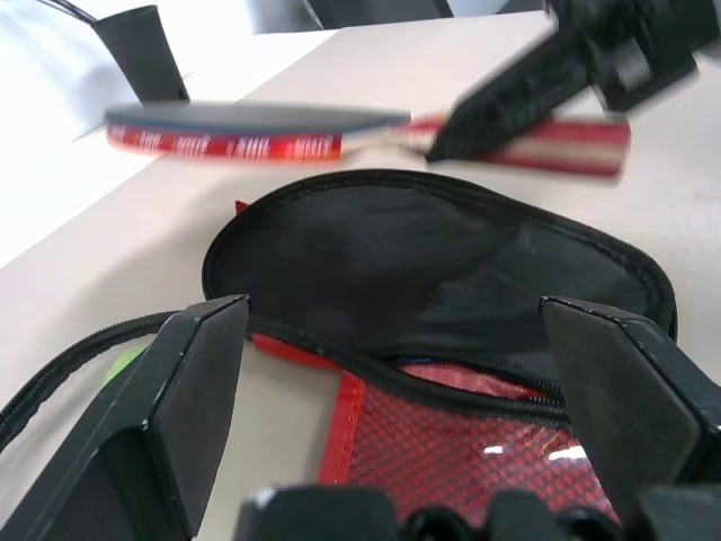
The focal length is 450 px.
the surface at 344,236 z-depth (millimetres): 301
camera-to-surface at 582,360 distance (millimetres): 87
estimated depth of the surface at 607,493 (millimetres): 77
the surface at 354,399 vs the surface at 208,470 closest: surface at 208,470
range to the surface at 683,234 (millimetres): 268
